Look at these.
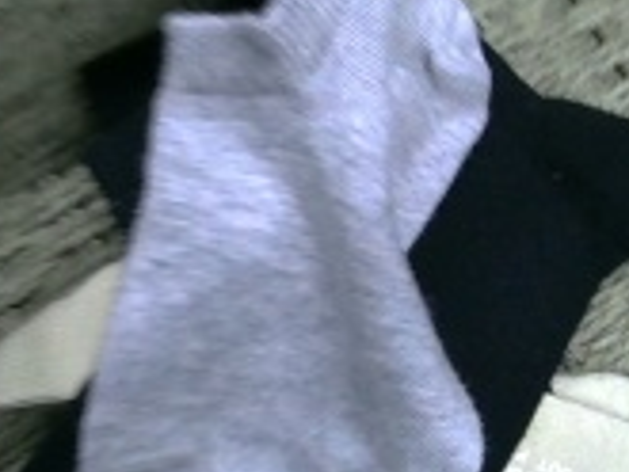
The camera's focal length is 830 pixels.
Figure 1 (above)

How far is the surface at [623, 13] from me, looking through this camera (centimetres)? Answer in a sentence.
The distance between the lens and the surface at [623, 13] is 21.1 cm.
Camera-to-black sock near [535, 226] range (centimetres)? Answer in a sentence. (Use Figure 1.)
Looking through the camera, the black sock near [535, 226] is about 18.9 cm away.
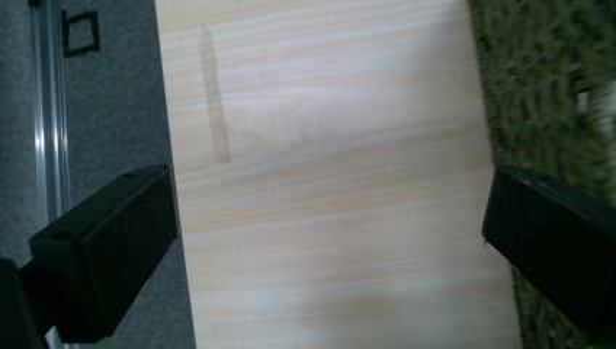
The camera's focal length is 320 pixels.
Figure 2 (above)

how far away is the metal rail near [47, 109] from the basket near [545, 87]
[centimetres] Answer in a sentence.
The distance separating the basket near [545, 87] and the metal rail near [47, 109] is roughly 114.5 cm.
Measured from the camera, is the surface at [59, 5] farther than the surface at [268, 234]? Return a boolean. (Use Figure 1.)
true
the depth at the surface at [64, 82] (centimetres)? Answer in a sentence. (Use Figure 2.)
The surface at [64, 82] is at a depth of 91.7 cm.
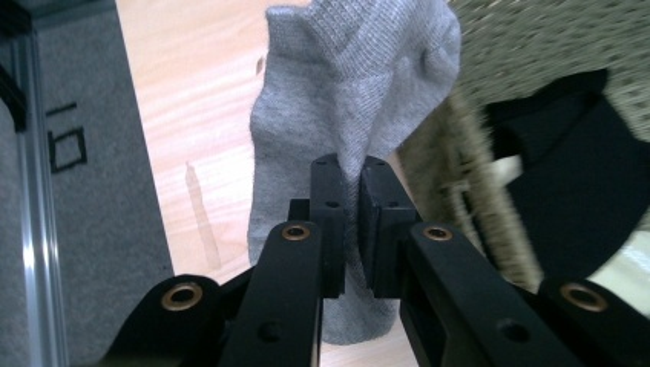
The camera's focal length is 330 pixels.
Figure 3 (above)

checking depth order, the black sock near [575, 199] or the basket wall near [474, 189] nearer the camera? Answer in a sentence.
Of the two, the black sock near [575, 199] and the basket wall near [474, 189], the one nearest the camera is the basket wall.
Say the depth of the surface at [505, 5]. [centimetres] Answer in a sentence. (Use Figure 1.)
The camera depth at the surface at [505, 5] is 20.8 cm.
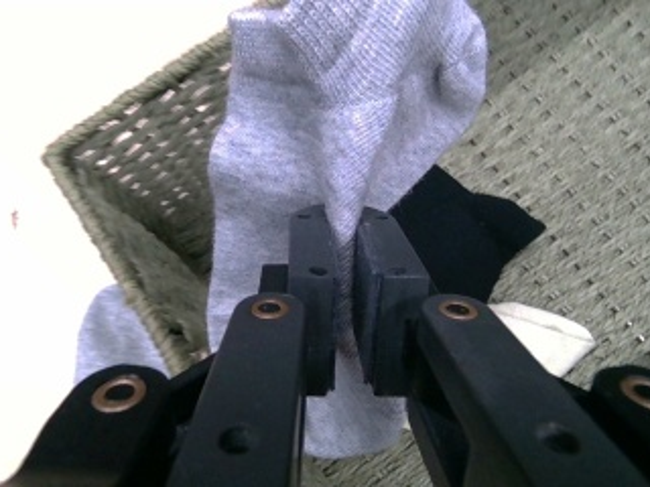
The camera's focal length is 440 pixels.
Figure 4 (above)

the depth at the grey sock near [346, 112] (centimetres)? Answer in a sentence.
From the lens, the grey sock near [346, 112] is about 10.0 cm away.
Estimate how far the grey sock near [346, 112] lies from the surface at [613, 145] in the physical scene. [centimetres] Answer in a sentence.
Between the surface at [613, 145] and the grey sock near [346, 112], the distance is 23.8 cm.
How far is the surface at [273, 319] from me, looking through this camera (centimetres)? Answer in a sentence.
The distance from the camera to the surface at [273, 319] is 7.4 cm.
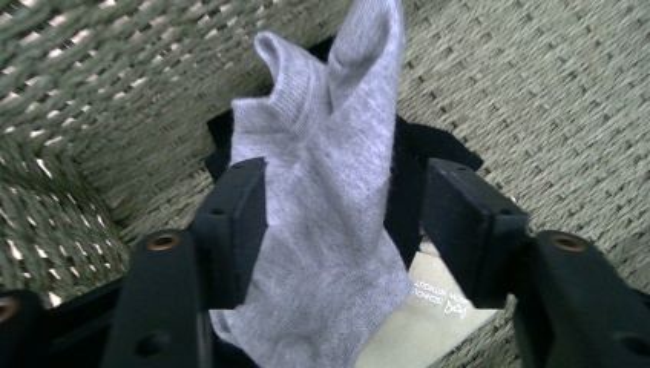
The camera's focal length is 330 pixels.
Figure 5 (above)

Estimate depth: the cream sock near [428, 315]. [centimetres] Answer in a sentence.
The photo places the cream sock near [428, 315] at a depth of 16.2 cm.
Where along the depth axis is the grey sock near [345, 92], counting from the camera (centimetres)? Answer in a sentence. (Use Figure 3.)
The range from the camera to the grey sock near [345, 92] is 10.0 cm.
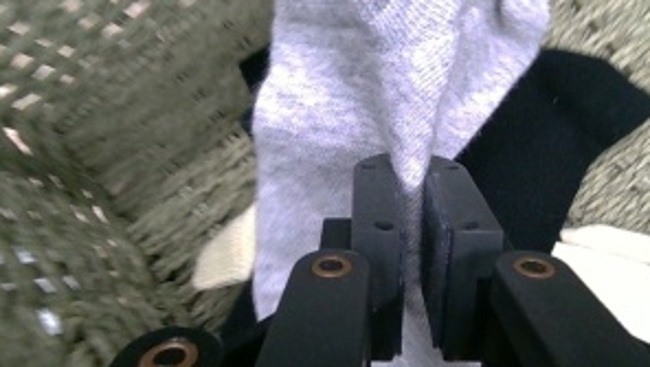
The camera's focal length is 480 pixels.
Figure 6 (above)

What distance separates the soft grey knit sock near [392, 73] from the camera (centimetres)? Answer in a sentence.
The soft grey knit sock near [392, 73] appears at a camera distance of 10.0 cm.
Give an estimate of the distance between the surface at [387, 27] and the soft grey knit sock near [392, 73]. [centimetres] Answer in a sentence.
The surface at [387, 27] and the soft grey knit sock near [392, 73] are 0.9 cm apart.
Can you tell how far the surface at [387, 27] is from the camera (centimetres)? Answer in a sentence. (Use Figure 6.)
The surface at [387, 27] is at a depth of 9.7 cm.
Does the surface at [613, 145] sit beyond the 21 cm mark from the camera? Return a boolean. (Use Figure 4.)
true
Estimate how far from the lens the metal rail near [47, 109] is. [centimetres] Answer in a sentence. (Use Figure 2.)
In camera coordinates, the metal rail near [47, 109] has a depth of 89.2 cm.
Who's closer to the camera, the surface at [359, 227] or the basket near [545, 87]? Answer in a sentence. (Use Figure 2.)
For the surface at [359, 227] versus the basket near [545, 87], closer to the camera is the basket near [545, 87].
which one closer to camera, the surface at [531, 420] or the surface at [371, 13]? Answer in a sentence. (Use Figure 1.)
Between the surface at [531, 420] and the surface at [371, 13], the one more in the foreground is the surface at [371, 13].
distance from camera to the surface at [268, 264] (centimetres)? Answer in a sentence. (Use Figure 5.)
In camera coordinates, the surface at [268, 264] has a depth of 13.4 cm.
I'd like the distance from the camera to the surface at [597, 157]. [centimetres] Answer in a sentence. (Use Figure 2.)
From the lens, the surface at [597, 157] is about 11.3 cm away.
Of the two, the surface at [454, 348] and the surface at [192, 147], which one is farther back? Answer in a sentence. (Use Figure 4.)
Of the surface at [454, 348] and the surface at [192, 147], the more remote from the camera is the surface at [192, 147].
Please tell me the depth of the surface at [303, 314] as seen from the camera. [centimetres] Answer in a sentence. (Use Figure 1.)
Along the camera's viewing axis, the surface at [303, 314] is 15.4 cm out.
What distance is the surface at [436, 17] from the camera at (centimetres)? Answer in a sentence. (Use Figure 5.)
The range from the camera to the surface at [436, 17] is 19.1 cm.
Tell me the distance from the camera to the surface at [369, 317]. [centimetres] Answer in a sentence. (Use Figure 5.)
In camera coordinates, the surface at [369, 317] has a depth of 13.5 cm.
